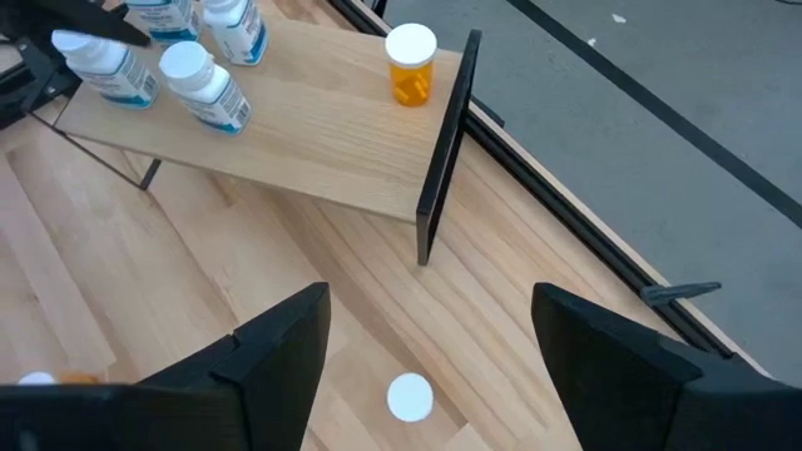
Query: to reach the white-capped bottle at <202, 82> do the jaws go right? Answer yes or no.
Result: no
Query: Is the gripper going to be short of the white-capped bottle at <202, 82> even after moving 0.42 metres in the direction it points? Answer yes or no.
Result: no
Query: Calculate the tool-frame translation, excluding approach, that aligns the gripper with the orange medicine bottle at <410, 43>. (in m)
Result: left by 0.000 metres / up by 0.082 metres
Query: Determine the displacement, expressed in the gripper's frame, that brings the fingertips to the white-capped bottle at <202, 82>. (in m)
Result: left by 0.176 metres / up by 0.051 metres / forward by 0.267 metres
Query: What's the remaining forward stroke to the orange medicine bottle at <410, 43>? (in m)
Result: about 0.290 metres
